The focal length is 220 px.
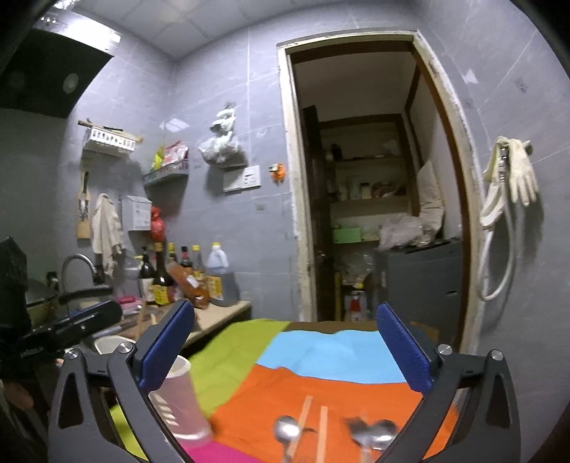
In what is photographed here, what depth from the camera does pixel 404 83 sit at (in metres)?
1.286

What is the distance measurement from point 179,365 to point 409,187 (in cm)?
204.6

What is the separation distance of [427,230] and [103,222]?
1610 mm

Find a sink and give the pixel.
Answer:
(78, 256)

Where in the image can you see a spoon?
(285, 428)

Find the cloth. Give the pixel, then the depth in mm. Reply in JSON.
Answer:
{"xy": [321, 356], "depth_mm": 390}

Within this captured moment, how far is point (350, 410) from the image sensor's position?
23.7 centimetres

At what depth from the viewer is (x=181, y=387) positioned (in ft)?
0.604

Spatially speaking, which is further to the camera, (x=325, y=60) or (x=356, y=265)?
(x=356, y=265)

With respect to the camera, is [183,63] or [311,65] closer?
[183,63]

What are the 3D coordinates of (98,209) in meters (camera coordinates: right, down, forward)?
(-0.780, -0.121, 0.675)

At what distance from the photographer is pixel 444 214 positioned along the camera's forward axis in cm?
120.5

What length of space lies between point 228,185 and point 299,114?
442 mm

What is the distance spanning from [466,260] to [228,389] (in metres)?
0.946

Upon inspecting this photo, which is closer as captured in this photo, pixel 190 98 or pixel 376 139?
pixel 190 98

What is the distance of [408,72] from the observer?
1.106 metres

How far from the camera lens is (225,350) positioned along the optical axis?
438mm

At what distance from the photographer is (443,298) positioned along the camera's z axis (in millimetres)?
928

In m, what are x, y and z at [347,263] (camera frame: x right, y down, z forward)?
(0.596, 0.239, 1.966)

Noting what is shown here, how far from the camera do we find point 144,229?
2.909ft
